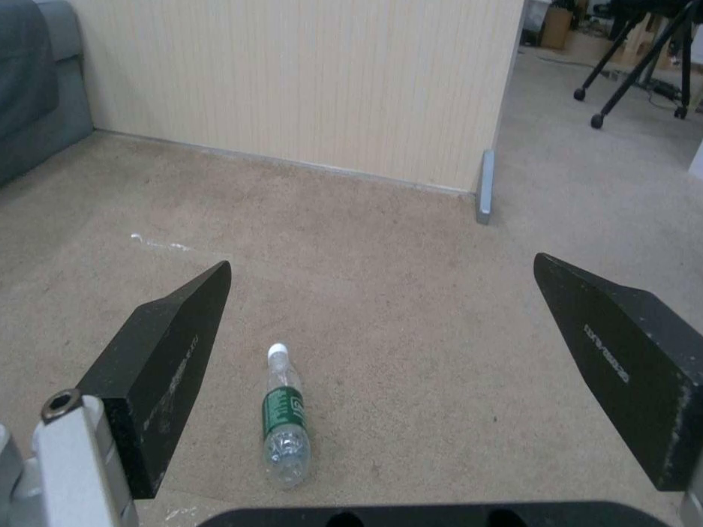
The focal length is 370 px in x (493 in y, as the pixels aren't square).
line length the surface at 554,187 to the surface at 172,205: 117.4 centimeters
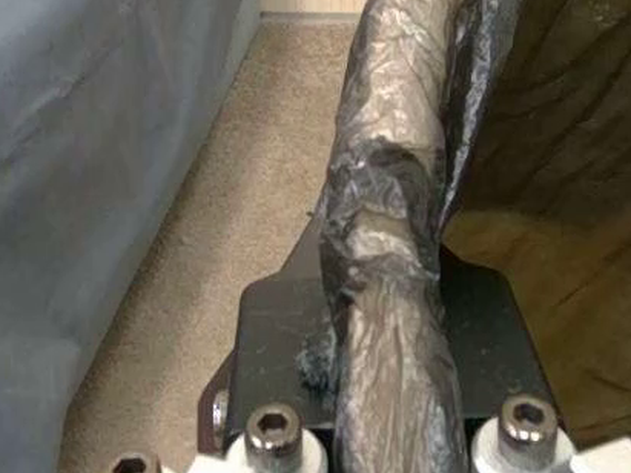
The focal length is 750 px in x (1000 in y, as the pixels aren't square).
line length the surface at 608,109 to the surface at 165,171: 51.5 centimeters
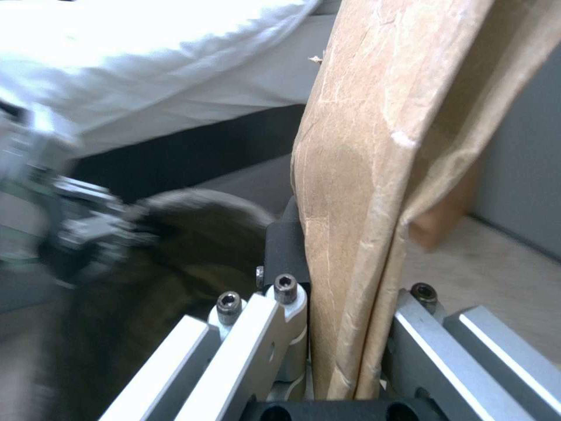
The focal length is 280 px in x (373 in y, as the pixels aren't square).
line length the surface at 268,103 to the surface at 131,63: 36.2 centimeters
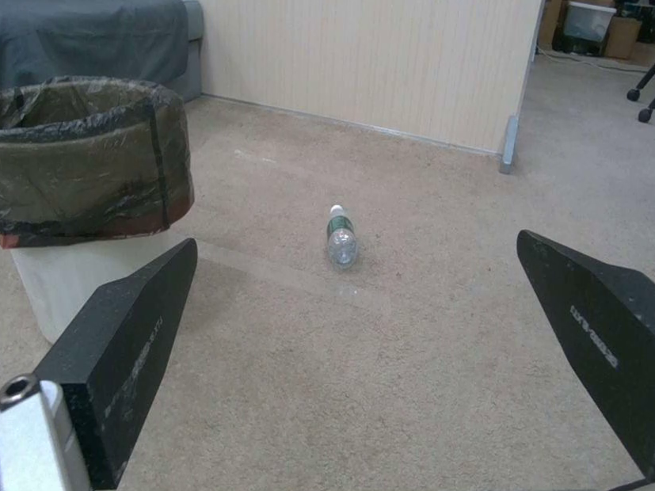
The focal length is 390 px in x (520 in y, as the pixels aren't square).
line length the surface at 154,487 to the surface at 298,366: 21.6 centimeters
